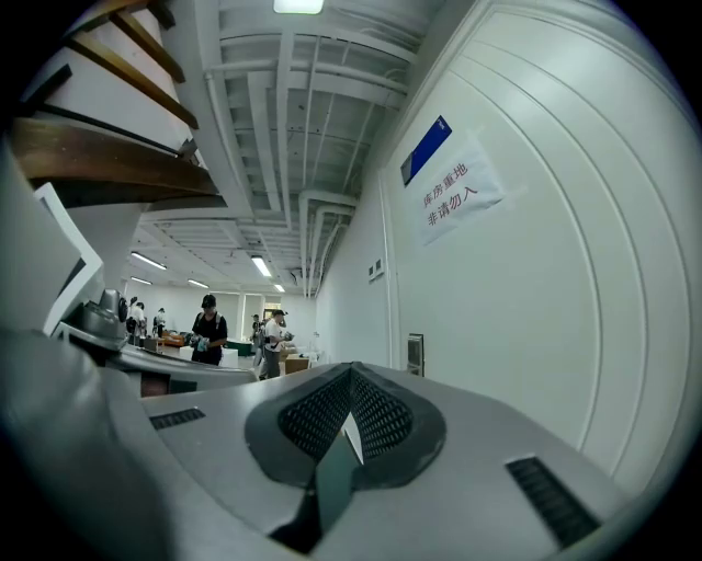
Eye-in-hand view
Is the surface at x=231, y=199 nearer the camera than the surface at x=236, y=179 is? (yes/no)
No

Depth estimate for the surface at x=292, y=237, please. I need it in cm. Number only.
240.5

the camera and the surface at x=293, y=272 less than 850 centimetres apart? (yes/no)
Yes

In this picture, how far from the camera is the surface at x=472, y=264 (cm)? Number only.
34.5

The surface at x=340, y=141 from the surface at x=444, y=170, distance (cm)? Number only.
113.2

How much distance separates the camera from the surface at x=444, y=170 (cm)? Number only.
41.2

